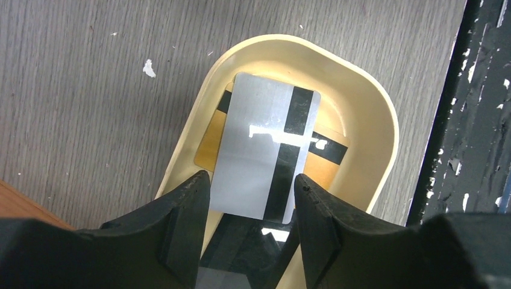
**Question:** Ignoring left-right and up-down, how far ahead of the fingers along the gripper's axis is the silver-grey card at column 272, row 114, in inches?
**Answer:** 1.4

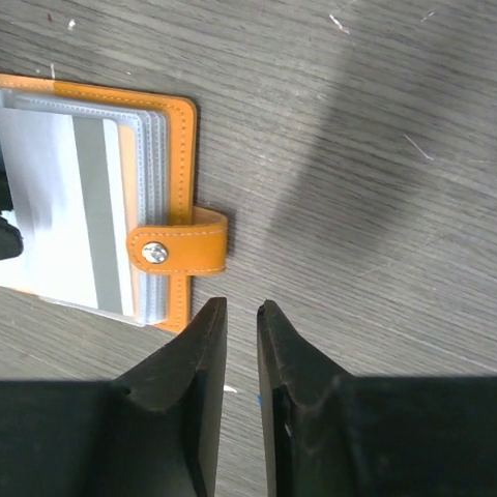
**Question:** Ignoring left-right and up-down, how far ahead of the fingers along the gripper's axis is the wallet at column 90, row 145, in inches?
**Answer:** 2.2

